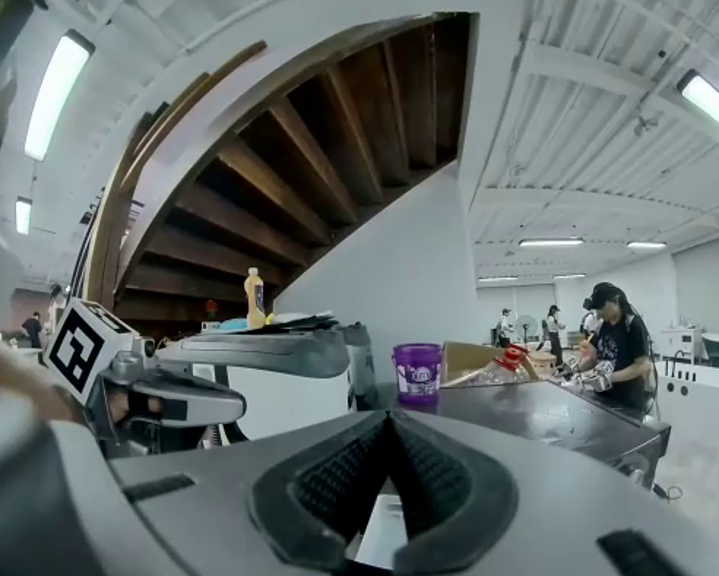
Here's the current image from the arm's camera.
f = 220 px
### Which is closest to the camera between the spot at pixel 390,265 and the spot at pixel 350,110?
spot at pixel 350,110

### Does the spot at pixel 203,163 lie farther from the camera than the spot at pixel 412,335? Yes or no?
no

### the spot at pixel 405,262 further than 1 metre from cam
Yes or no?
yes

### depth check: the spot at pixel 534,269 vs the spot at pixel 367,100, which is farther
spot at pixel 534,269

